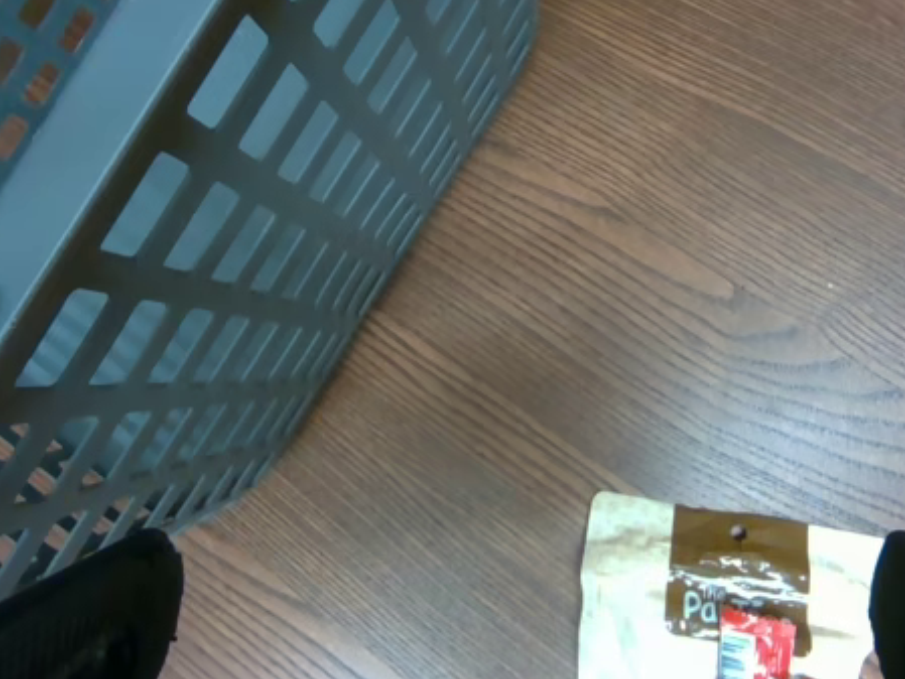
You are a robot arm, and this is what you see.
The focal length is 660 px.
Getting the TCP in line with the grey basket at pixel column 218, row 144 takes 7.3cm to the left and 4.4cm up.
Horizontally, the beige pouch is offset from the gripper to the right.
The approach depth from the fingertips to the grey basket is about 9.3cm.
